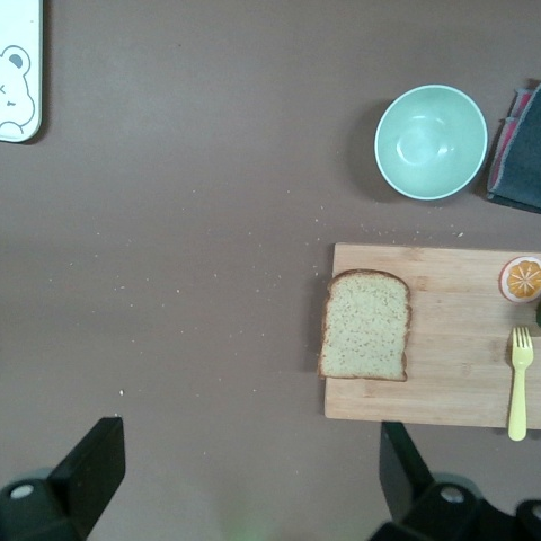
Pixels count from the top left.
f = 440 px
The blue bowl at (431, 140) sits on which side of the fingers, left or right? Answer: right
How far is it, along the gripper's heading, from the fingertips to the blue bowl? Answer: ~359 millimetres
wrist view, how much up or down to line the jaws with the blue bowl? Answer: up by 172 millimetres
